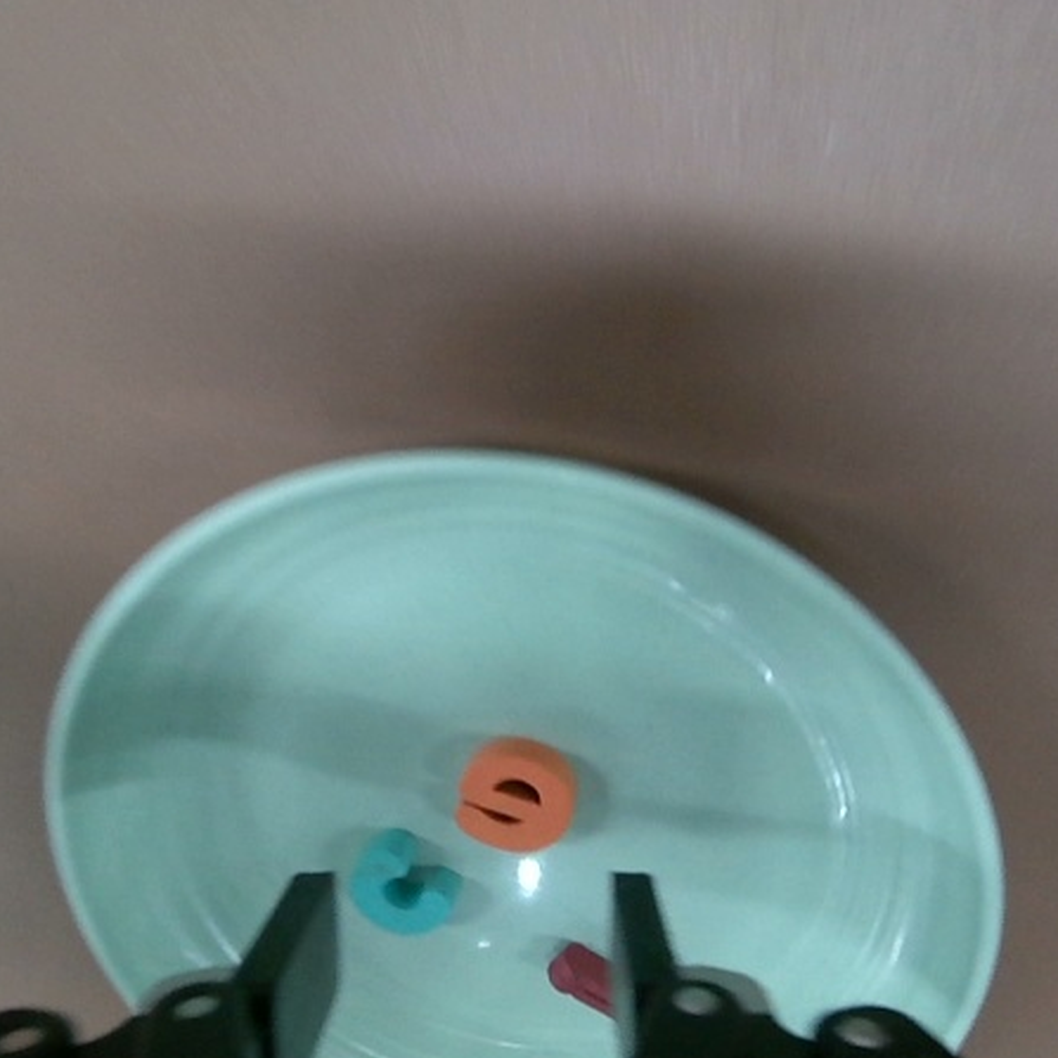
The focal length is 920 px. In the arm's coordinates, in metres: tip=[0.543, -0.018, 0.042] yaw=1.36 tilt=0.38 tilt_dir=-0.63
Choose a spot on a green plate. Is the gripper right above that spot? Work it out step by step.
Green plate: at (287, 687)
Where the gripper would land: (508, 788)
Offset right in the picture ~ -0.051 m
Offset up in the picture ~ 0.017 m
Picture right, in the arm's axes = (cos(yaw), sin(yaw)) = (cos(1.36), sin(1.36)) = (0.209, 0.978)
Picture up, in the arm's axes = (-sin(yaw), cos(yaw)) = (-0.978, 0.209)
Move = offset right * picture right + offset up * picture up = -0.051 * (0.209, 0.978) + 0.017 * (-0.978, 0.209) = (-0.027, -0.046) m
Goal = tip + move = (0.543, -0.018) + (-0.027, -0.046) = (0.516, -0.064) m
Length of the move = sqrt((-0.027)**2 + (-0.046)**2) = 0.053 m
Lined up (within 0.02 m)? 0.053 >= 0.02, so no
